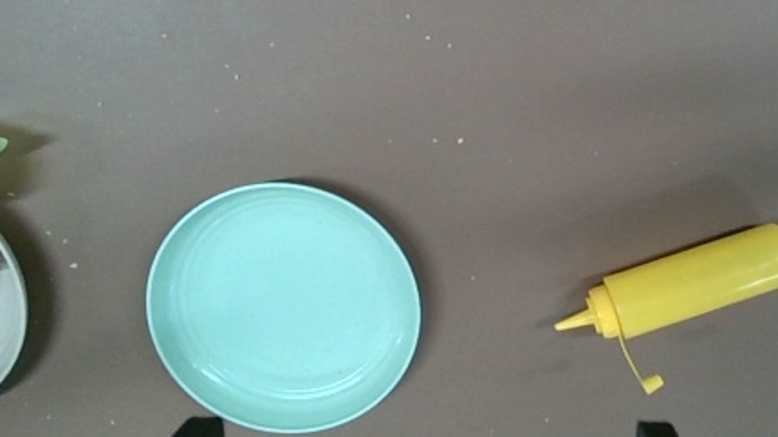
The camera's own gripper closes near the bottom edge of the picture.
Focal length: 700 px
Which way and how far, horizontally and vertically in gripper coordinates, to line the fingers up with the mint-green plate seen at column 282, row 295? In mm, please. Left 139mm, down 69mm.
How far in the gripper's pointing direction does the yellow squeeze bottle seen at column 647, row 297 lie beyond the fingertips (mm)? 332mm.
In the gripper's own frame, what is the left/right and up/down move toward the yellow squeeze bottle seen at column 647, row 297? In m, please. Right 0.130m, down 0.062m.
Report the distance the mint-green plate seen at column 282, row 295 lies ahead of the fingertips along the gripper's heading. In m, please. 0.363m.
